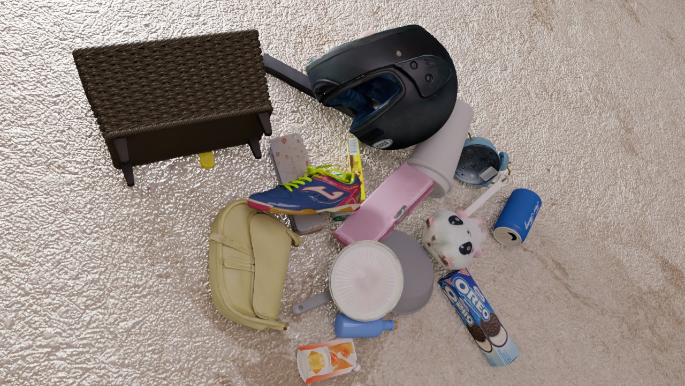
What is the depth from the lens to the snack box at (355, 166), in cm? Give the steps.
Opposite edges: (352, 137), (360, 201)
True size across the view ≈ 14.4 cm
Size in the image = √((360 - 352)² + (201 - 137)²) = 64 px
Focal length ≈ 490 px
Depth = focal length × true size / size in the image = 490 × 14.4 / 64 = 110.2 cm
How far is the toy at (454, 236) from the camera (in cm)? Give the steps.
Opposite edges: (422, 237), (486, 237)
True size across the view ≈ 14.5 cm
Size in the image = 486 - 422 = 64 px
Depth = focal length × true size / size in the image = 490 × 14.5 / 64 = 111.0 cm
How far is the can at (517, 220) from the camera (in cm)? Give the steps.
Opposite edges: (530, 190), (503, 244)
True size across the view ≈ 15.3 cm
Size in the image = √((530 - 503)² + (244 - 190)²) = 60 px
Depth = focal length × true size / size in the image = 490 × 15.3 / 60 = 125.0 cm
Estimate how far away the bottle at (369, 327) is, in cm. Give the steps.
Opposite edges: (334, 325), (397, 325)
True size across the view ≈ 12.8 cm
Size in the image = 397 - 334 = 63 px
Depth = focal length × true size / size in the image = 490 × 12.8 / 63 = 99.6 cm
